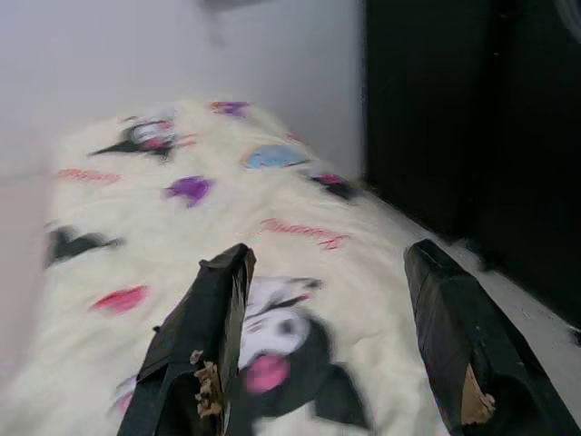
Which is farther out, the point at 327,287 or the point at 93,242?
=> The point at 93,242
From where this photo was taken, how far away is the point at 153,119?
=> ~95.2 centimetres
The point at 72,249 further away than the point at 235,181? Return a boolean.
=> False
